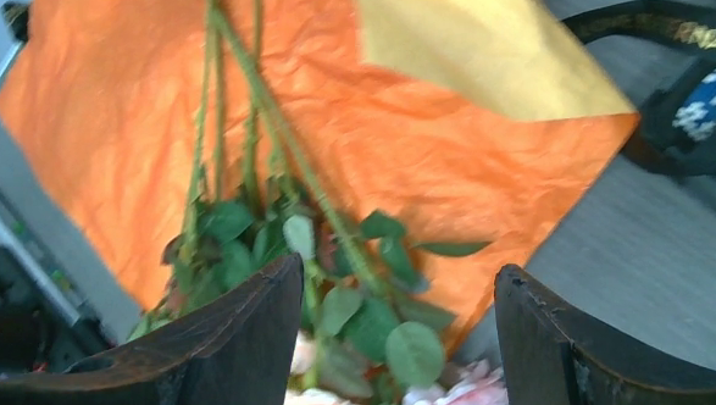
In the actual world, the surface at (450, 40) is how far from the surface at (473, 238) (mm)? 149mm
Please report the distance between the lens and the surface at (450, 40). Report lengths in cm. 26.4cm
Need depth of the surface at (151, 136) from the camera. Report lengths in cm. 49.0cm
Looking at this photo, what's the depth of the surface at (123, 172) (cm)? 50.1cm
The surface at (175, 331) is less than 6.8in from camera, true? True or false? True
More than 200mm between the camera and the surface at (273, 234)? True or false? True
